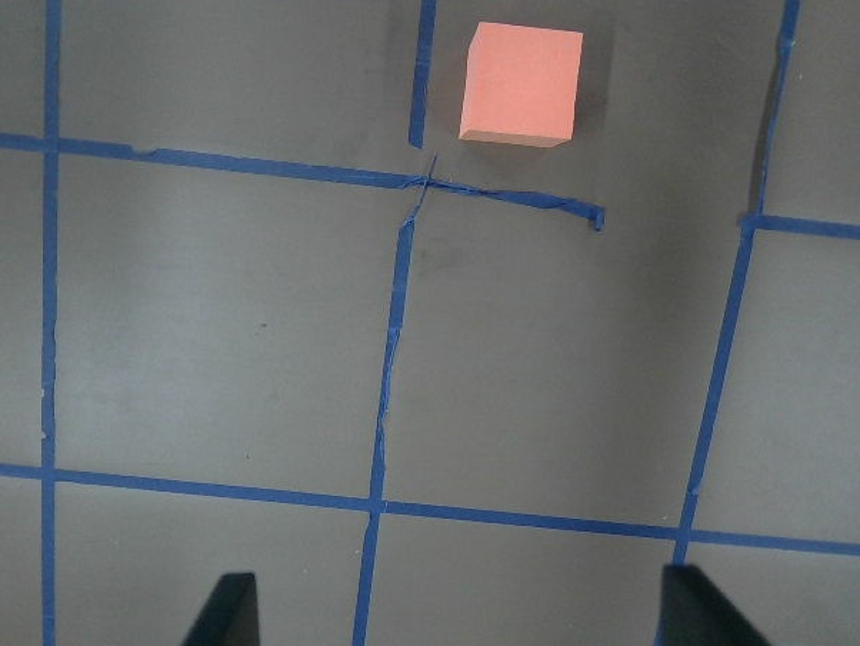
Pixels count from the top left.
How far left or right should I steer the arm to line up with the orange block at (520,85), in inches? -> Taken left-right from the claw, the orange block at (520,85) is located 2.1 inches to the right.
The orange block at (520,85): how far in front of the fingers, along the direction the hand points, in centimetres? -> The forward distance from the fingertips along the tool axis to the orange block at (520,85) is 24.6 centimetres.
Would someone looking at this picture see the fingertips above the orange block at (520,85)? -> No.
